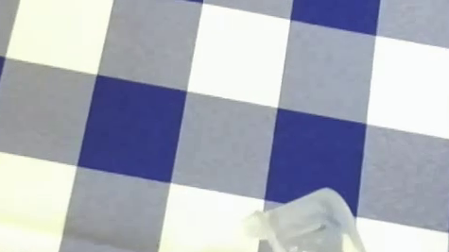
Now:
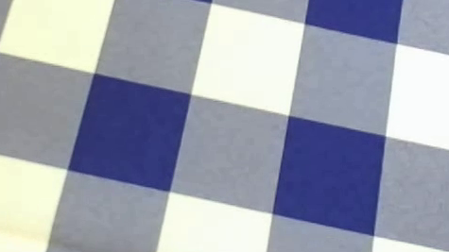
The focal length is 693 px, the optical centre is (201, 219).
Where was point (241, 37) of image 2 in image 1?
[232, 34]
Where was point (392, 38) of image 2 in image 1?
[372, 30]
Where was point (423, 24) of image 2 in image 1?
[400, 15]
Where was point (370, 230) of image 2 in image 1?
[353, 212]
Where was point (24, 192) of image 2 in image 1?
[38, 187]
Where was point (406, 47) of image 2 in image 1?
[385, 38]
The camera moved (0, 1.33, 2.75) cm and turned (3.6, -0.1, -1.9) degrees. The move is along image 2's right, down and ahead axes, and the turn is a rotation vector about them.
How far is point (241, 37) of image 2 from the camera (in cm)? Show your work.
Same point in image 1: (232, 34)
Lens distortion: small
Corrected for the turn = (232, 34) rotated by (-3.6, 0.1, 1.9) degrees = (238, 81)
Shift in y = 81 − 37 = 44 px
Pixels from centre = 81 − 219 = -138 px
Depth = (focal length × move down − pixels from centre × move ahead) ÷ shift = (693 × 1.33 − (-138) × 2.75) ÷ 44 = (921.69 − (-379.5)) ÷ 44 = 1301.19 ÷ 44 = 29.6 cm
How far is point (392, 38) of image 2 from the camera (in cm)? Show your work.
Same point in image 1: (372, 30)
Lens distortion: small
Corrected for the turn = (372, 30) rotated by (-3.6, 0.1, 1.9) degrees = (376, 82)
Shift in y = 82 − 38 = 44 px
Pixels from centre = 82 − 219 = -137 px
Depth = (focal length × move down − pixels from centre × move ahead) ÷ shift = (693 × 1.33 − (-137) × 2.75) ÷ 44 = (921.69 − (-376.75)) ÷ 44 = 1298.44 ÷ 44 = 29.5 cm
